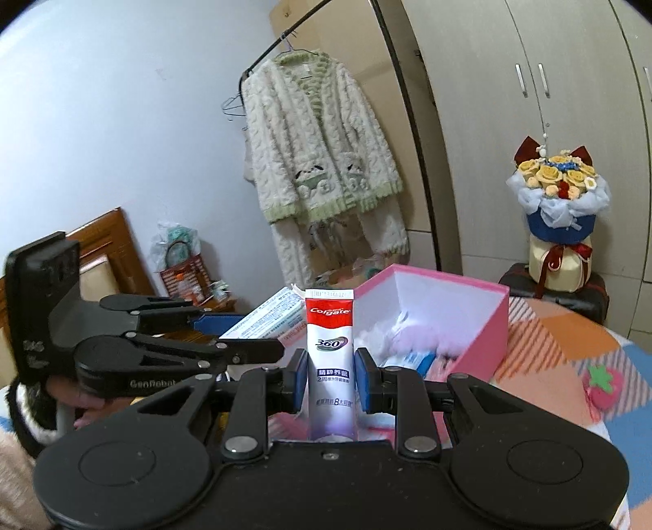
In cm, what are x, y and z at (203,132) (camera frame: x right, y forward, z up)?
(-65.3, 131.3, 79.9)

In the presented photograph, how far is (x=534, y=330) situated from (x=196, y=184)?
1518 mm

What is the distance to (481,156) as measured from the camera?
32.79 inches

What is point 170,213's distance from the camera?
1335 mm

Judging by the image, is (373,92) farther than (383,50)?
Yes

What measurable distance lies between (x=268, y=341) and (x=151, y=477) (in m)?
0.160

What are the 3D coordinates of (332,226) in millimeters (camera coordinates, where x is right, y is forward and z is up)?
(10, 1625, 338)

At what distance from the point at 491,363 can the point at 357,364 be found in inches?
11.52

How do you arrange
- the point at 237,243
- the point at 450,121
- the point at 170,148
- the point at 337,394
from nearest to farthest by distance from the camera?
the point at 337,394
the point at 450,121
the point at 170,148
the point at 237,243

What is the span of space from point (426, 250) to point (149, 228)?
4.378 ft

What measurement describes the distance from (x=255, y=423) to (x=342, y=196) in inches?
42.04

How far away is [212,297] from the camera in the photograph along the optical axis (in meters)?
1.275

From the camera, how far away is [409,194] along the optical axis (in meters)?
1.241

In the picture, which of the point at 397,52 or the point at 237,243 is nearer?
the point at 397,52

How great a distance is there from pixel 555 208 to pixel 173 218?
153.6cm

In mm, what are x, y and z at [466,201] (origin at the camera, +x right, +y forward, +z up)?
(474, 955, 304)

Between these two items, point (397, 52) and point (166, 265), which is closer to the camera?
point (397, 52)

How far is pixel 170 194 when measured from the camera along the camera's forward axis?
130.6 cm

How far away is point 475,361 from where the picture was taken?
11.66 inches

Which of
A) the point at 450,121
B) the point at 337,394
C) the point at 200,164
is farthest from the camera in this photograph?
the point at 200,164

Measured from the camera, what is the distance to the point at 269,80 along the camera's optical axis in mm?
868

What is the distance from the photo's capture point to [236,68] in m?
1.287

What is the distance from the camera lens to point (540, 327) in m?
0.411
